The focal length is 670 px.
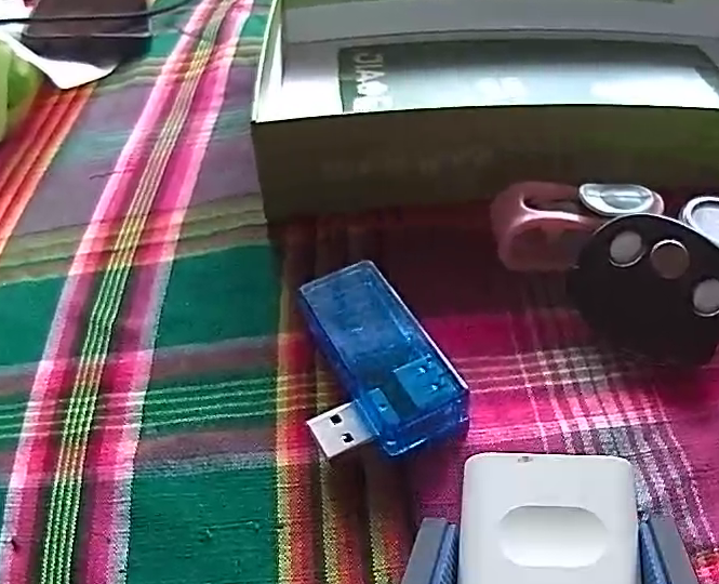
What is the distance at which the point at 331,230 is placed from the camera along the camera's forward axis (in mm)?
208

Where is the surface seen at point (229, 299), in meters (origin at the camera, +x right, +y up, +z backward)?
(-0.038, -0.001, -0.193)

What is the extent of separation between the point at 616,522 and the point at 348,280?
93 millimetres

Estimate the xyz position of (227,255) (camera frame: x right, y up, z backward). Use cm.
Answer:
(-4.2, 1.2, -20.6)

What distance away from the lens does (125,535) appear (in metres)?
0.14

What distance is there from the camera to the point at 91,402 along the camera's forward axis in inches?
6.72

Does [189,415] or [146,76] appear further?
[146,76]

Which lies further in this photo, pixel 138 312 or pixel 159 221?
pixel 159 221

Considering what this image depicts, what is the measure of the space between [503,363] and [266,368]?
0.202ft

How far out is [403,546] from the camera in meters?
0.13

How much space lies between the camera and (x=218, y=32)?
0.34 metres

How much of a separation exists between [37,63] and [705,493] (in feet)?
1.00

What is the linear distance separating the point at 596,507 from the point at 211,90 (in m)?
0.25

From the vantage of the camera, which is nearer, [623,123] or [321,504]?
[321,504]

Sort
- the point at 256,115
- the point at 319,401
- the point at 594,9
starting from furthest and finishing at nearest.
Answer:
the point at 594,9 → the point at 256,115 → the point at 319,401

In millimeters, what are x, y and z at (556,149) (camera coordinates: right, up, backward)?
(60, 46, -200)

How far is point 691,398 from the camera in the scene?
15.3cm

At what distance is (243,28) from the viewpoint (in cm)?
33.2

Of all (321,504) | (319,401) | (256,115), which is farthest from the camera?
(256,115)

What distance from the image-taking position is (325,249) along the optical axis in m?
0.20

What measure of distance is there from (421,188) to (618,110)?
66 mm

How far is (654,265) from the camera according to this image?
16.3 centimetres

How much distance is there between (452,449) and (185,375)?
7.4cm
